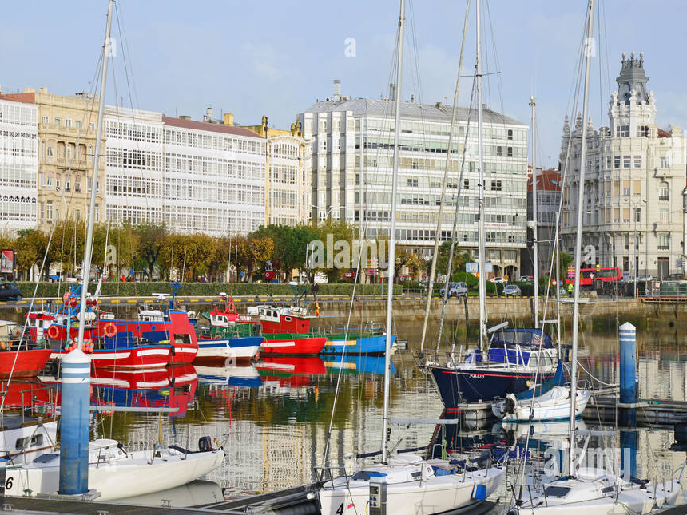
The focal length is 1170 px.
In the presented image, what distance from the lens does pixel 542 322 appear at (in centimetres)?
3825

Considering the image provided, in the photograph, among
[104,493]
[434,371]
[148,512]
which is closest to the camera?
[148,512]

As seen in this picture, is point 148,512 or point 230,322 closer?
point 148,512

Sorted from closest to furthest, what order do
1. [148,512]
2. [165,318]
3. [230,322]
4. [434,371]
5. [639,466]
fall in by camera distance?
[148,512], [639,466], [434,371], [165,318], [230,322]

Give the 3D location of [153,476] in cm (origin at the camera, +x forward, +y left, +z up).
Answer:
(2607, 423, -488)

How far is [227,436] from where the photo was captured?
3753cm

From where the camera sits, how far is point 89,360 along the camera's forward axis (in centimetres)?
2344

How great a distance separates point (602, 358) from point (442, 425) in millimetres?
32996

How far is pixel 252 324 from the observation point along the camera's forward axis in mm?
70824

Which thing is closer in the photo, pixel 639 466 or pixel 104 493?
pixel 104 493

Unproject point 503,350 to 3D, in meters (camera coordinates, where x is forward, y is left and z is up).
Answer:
(43.78, -5.99, -3.50)

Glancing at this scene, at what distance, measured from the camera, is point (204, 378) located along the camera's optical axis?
55430mm

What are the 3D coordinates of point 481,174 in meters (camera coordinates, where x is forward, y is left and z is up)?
(40.89, -4.79, 2.89)

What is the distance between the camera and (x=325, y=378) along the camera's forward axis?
57.1 m

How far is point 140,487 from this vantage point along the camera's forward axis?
1020 inches

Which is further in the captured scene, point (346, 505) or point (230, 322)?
point (230, 322)

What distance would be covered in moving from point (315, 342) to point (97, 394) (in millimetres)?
22675

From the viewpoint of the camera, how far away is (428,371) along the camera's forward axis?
43.0 m

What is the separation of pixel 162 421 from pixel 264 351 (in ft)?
82.9

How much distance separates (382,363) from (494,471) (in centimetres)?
3912

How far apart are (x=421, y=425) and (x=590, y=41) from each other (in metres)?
16.2

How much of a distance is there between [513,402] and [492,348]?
6.73 meters

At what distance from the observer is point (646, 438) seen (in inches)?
1490
